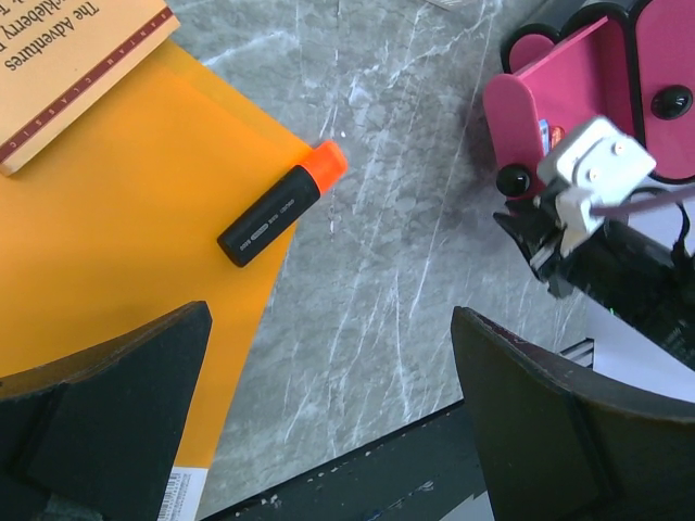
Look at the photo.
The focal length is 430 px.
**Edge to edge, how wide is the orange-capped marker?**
0.025 m

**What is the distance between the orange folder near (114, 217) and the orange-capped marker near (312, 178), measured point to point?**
0.119 m

